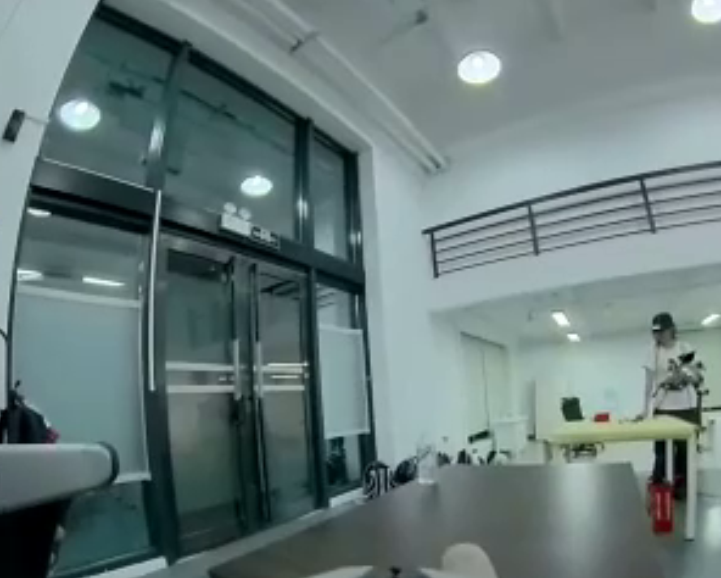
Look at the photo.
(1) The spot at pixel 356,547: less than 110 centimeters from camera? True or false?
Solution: True
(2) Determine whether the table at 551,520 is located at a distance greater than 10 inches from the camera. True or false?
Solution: True
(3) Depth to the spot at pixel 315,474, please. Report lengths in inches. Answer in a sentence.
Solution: The camera sees the spot at pixel 315,474 at a depth of 129.8 inches.
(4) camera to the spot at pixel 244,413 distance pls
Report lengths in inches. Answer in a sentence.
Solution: Relative to the camera, the spot at pixel 244,413 sits at a depth of 113.4 inches.
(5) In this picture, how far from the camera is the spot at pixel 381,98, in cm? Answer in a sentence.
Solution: The spot at pixel 381,98 lies at roughly 443.9 centimeters from the camera.
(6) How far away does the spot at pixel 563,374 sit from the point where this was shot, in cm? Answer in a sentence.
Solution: In this image, the depth of the spot at pixel 563,374 is roughly 755.8 centimeters.
